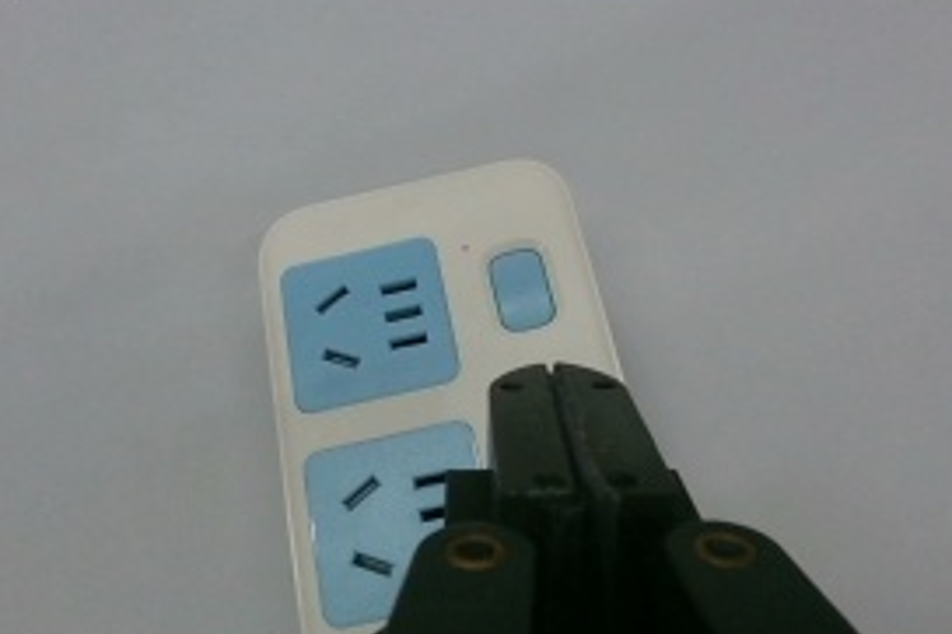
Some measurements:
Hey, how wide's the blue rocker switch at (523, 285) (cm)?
1.2 cm

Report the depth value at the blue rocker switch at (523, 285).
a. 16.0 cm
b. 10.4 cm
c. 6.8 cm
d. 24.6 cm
a

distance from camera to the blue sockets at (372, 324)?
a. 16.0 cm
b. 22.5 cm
a

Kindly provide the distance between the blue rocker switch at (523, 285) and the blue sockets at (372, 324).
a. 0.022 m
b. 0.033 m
b

